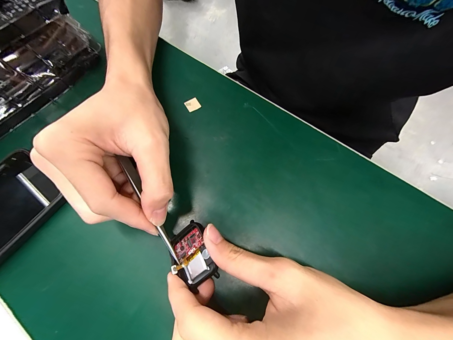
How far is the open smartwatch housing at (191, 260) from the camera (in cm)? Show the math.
Endpoints: (177, 233), (197, 292)
True size ≈ 5.0 cm
Apparent size = √((197 - 177)² + (292 - 233)²) = 62 px
Focal length ≈ 200 px
Depth = focal length · true size / apparent size = 200 · 5.0 / 62 = 16.1 cm
